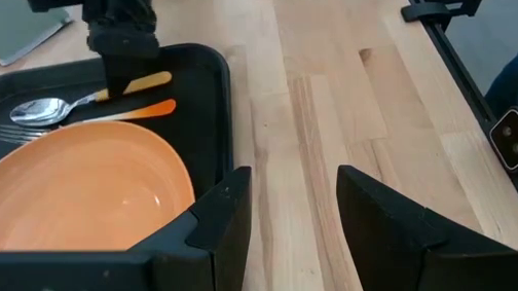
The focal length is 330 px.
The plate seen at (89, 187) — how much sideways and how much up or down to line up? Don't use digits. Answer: Nineteen centimetres left / twelve centimetres down
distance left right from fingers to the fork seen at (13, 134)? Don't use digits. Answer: Thirty-two centimetres left
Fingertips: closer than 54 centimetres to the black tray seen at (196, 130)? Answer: Yes
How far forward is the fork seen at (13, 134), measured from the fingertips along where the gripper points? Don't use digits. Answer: Twenty-eight centimetres
